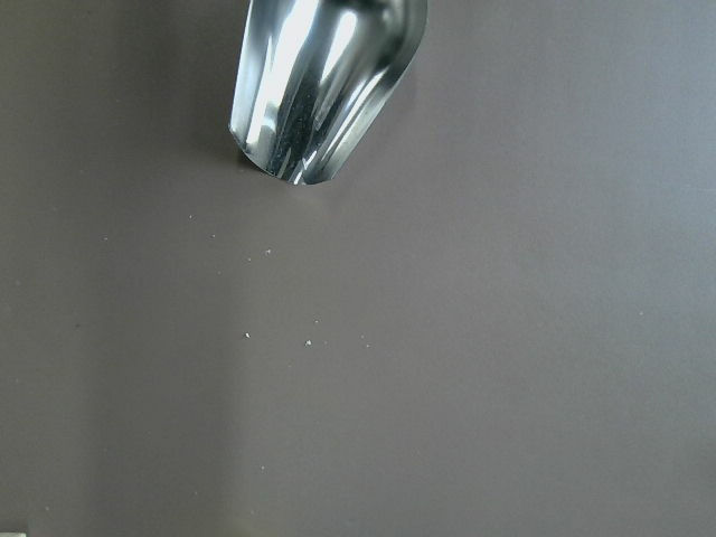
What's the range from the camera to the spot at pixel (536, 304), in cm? 34.3
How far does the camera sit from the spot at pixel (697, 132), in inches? 13.5
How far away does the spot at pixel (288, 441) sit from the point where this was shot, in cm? 33.9
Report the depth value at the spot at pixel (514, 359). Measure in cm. 34.4
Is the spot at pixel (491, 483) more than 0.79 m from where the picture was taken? no
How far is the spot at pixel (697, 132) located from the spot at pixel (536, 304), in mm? 157
